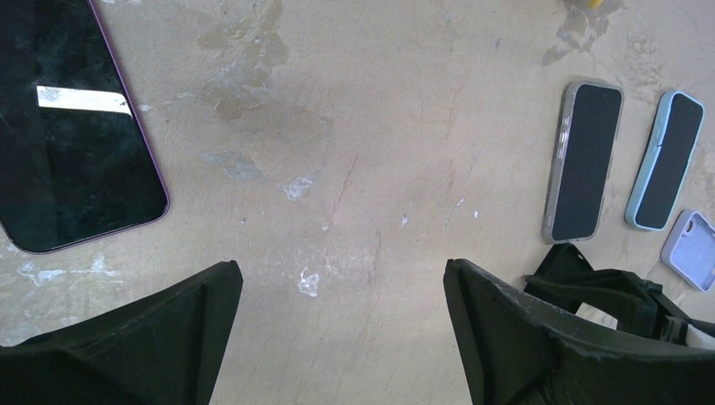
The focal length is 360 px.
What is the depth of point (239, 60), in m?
0.204
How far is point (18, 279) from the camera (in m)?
0.180
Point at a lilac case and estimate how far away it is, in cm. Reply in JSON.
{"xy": [689, 248], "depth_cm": 48.1}
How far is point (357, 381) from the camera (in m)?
0.288
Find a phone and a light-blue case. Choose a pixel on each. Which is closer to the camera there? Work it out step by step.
Phone: pixel (592, 105), depth ≈ 32.5 cm
Light-blue case: pixel (651, 153), depth ≈ 39.0 cm
Comparison: 32.5 < 39.0
Answer: phone
